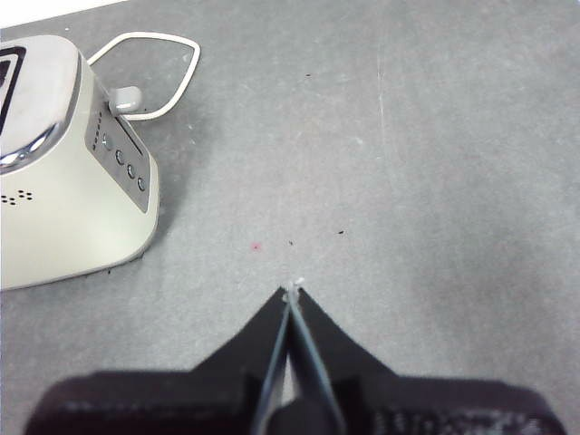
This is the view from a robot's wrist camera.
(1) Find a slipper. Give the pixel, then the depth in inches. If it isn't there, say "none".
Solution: none
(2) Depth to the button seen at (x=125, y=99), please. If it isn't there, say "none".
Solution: approx. 14.2 inches
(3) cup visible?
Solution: no
